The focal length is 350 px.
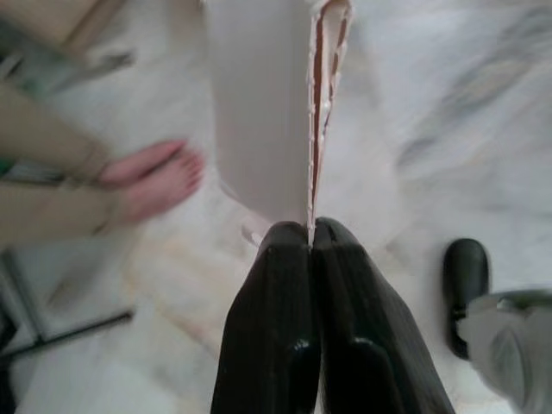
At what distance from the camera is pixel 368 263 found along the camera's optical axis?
70 millimetres

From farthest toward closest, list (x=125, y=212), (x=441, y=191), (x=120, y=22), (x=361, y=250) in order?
(x=120, y=22)
(x=125, y=212)
(x=441, y=191)
(x=361, y=250)

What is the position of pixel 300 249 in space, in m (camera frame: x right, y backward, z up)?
(0.005, -0.073, -0.009)

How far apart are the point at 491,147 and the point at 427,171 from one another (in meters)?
0.12

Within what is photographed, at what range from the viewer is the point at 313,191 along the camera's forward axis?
8.6 cm

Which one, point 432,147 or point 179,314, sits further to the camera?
point 179,314

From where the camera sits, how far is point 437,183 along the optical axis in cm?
64.5

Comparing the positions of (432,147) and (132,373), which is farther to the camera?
(132,373)

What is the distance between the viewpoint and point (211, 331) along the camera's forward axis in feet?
2.49

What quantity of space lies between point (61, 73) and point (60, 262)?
524 millimetres

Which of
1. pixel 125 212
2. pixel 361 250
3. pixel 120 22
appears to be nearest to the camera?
pixel 361 250

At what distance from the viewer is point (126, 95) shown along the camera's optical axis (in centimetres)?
89.9

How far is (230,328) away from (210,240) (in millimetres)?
742

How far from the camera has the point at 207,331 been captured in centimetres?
76.3

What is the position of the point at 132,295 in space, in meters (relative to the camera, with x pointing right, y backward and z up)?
(-0.346, -0.835, -0.212)

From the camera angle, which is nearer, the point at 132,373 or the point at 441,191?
the point at 441,191

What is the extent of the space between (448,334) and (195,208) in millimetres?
574

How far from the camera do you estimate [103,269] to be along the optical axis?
2.834 feet

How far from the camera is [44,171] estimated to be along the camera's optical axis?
2.557 ft

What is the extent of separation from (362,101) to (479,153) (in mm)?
244

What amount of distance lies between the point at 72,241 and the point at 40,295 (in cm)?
16.3

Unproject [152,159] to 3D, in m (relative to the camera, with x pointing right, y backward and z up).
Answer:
(-0.290, -0.811, 0.110)

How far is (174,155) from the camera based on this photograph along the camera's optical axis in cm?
81.3
